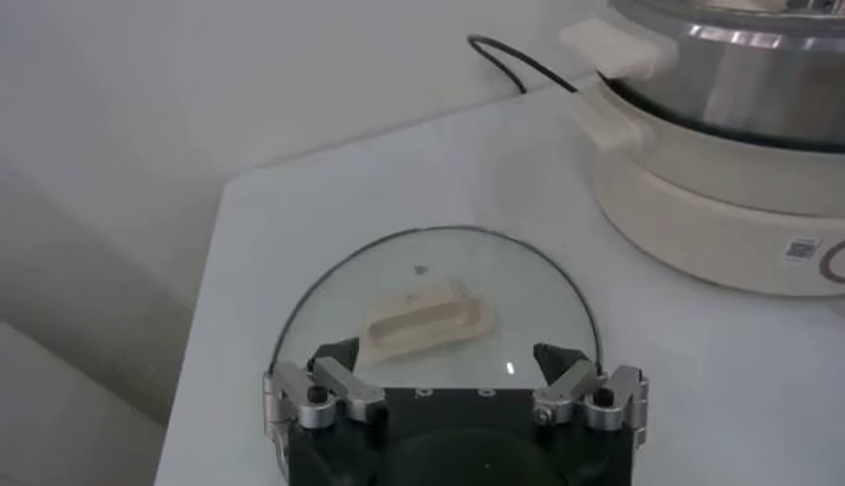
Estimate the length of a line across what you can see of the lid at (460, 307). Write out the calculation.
Actual size ≈ 26.3 cm
Endpoints: (299, 307), (586, 307)
Size in pixels = 586 - 299 = 287 px
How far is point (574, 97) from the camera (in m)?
0.36
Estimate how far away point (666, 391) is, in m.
0.31
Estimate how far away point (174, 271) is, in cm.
68.3
